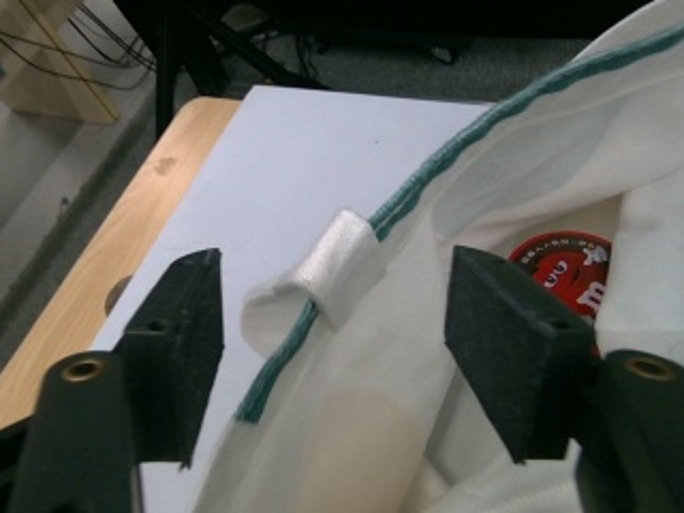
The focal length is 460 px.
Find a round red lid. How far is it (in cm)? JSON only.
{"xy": [571, 266], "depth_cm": 22.8}
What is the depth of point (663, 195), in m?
0.224
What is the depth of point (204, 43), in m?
1.309
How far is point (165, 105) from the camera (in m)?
1.294
